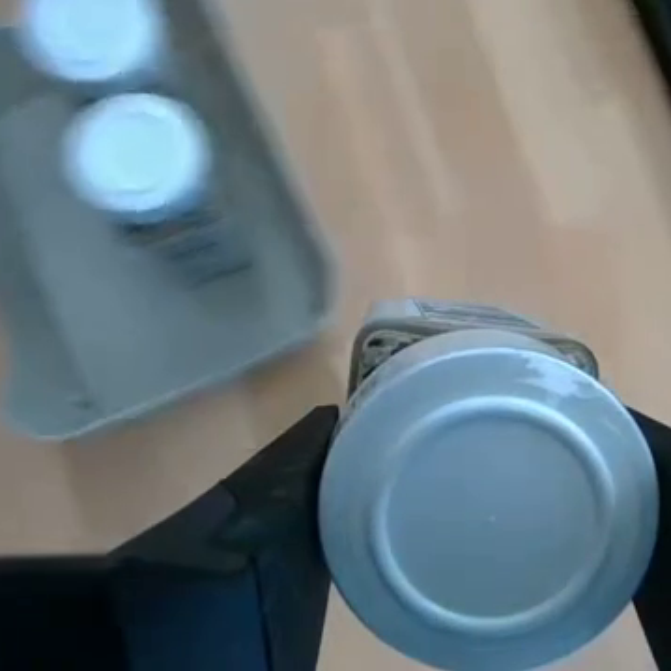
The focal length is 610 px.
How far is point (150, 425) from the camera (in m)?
0.304
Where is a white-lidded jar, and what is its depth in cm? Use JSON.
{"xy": [490, 492], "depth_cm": 7.4}
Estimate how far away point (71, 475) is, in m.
0.296
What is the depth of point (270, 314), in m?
0.318
